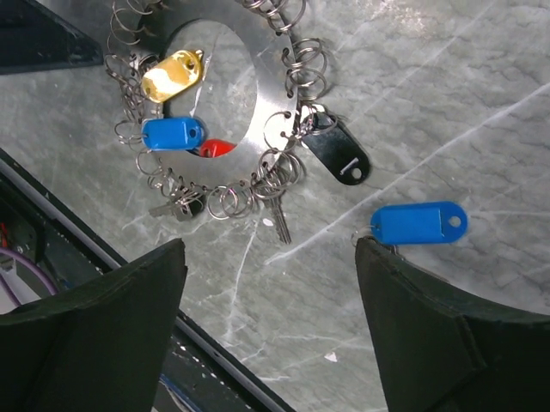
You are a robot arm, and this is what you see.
Guess how far the spot at (375, 179) is from the lens.
=> 18.8cm
Relative to the camera, is the spot at (125, 263) nearer than the spot at (328, 35)? Reply YES or NO.
=> NO
Please verify whether the lens is less than 8cm from the spot at (325, 124). Reply YES or NO.
=> NO
Is the spot at (375, 41) or the spot at (473, 389) the nearer one?
=> the spot at (473, 389)
Give the depth of the spot at (442, 208) relative to the camera.
=> 17.4cm
Quick check: how far is the spot at (375, 179) from the spot at (442, 208)?
=> 3.8cm
